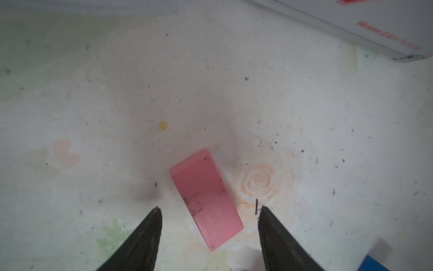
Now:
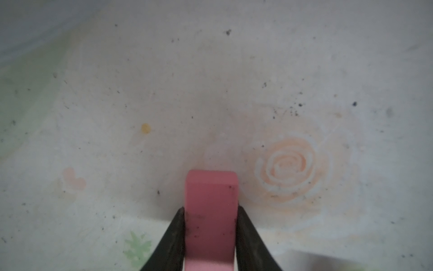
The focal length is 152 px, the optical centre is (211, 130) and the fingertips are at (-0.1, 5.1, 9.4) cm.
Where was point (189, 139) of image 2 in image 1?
[197, 144]
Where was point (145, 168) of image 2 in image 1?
[150, 159]
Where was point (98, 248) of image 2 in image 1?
[66, 233]
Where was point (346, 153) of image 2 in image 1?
[292, 180]
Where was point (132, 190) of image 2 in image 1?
[130, 178]
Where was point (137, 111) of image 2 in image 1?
[161, 108]
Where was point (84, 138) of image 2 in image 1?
[96, 115]
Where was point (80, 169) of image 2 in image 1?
[79, 144]
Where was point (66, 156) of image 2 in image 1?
[66, 127]
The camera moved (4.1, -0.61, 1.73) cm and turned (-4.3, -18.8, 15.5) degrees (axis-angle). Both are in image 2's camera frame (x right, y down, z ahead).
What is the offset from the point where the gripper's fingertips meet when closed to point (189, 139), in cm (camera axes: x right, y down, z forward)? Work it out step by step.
Same point in image 1: (197, 144)
Lens distortion: small
Corrected for the turn = (197, 144) rotated by (4.3, 18.8, -15.5) degrees = (250, 129)
Parallax in x = 250 - 189 = 61 px
Pixels from centre = 250 - 211 = 39 px
Depth = (focal length · move right - pixels from centre · move ahead) / parallax = (152 · 4.1 - 39 · 1.73) / 61 = (623.2 - 67.47) / 61 = 555.73 / 61 = 9.1 cm
Right of the camera = (x - centre x) · depth / focal length = (189 - 211) · 9.1 / 152 = -1.3 cm
Down from the camera = (y - centre y) · depth / focal length = (139 - 130) · 9.1 / 152 = 0.5 cm
From the fingertips = (right, down, depth) - fingertips = (-1.3, 0.5, 9.1) - (-0.1, 5.1, 9.4) = (-1.2, -4.6, -0.3) cm
Would the fingertips close on that exact spot? no
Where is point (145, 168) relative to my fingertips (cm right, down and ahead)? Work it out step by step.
Same point in image 1: (150, 159)
Lens distortion: small
Corrected for the turn = (150, 159) rotated by (4.3, 18.8, -15.5) degrees = (210, 154)
Parallax in x = 210 - 145 = 65 px
Pixels from centre = 210 - 211 = -1 px
Depth = (focal length · move right - pixels from centre · move ahead) / parallax = (152 · 4.1 - (-1) · 1.73) / 65 = (623.2 - (-1.73)) / 65 = 624.93 / 65 = 9.6 cm
Right of the camera ≈ -4.2 cm
Down from the camera ≈ 2.2 cm
From the fingertips = (right, down, depth) - fingertips = (-4.2, 2.2, 9.6) - (-0.1, 5.1, 9.4) = (-4.1, -2.9, 0.2) cm
Would the fingertips close on that exact spot? no
